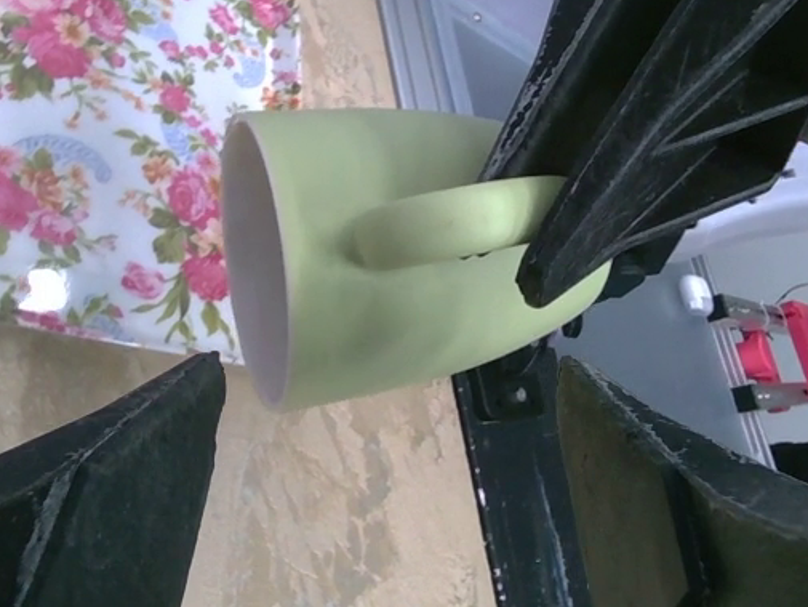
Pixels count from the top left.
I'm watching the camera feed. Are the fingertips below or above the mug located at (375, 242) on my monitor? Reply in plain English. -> In the photo, the fingertips are below the mug located at (375, 242).
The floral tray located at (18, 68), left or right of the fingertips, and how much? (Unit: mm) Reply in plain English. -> My estimate is 165 millimetres to the left.
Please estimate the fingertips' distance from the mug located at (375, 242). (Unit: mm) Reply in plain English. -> The mug located at (375, 242) is 29 millimetres away.
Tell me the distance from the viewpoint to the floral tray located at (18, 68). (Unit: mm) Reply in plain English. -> Estimated at 290 millimetres.
